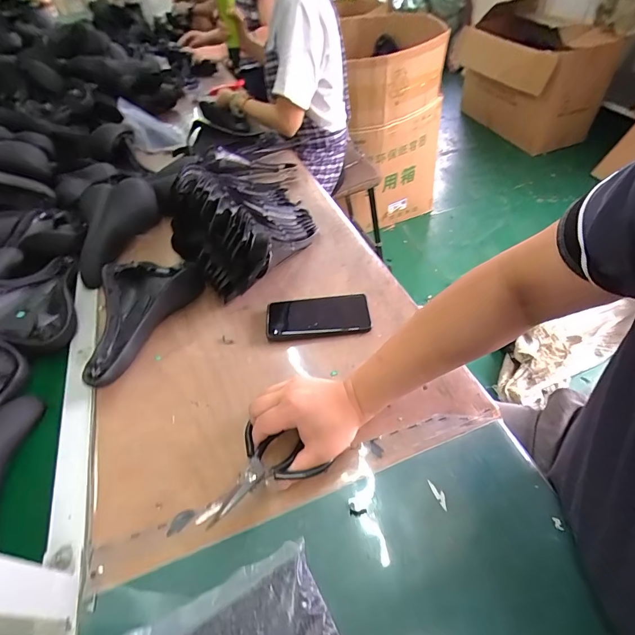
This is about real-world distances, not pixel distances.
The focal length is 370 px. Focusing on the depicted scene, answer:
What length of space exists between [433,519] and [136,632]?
1.017ft

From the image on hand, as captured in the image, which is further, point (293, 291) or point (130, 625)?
point (293, 291)

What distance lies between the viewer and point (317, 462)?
1.372 feet

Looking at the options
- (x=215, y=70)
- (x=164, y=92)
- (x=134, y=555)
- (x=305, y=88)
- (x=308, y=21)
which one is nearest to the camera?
(x=134, y=555)

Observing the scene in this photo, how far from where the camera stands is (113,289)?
0.600 m

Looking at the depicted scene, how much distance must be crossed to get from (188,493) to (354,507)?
198 millimetres

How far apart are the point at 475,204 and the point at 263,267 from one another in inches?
68.92

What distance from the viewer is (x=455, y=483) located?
40.6 cm

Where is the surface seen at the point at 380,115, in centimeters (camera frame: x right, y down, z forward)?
(22.9, -73.3, 134.4)

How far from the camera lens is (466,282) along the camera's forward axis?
395mm

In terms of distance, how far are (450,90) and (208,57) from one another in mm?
1685

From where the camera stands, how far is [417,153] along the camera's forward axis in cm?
163.3

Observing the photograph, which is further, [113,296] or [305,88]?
[305,88]

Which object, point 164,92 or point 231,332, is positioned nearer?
point 231,332

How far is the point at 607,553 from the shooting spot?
0.283m

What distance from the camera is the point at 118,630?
357mm

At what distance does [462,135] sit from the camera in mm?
2255

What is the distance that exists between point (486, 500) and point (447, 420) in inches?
3.76

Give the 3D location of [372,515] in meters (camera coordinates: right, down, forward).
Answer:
(0.059, 0.214, 0.401)

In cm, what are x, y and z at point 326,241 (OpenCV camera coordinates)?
(1.8, -14.8, 72.7)

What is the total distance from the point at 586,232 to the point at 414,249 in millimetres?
1579

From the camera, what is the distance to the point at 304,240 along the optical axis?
27.46 inches

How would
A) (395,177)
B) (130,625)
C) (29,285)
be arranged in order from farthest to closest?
(395,177), (29,285), (130,625)
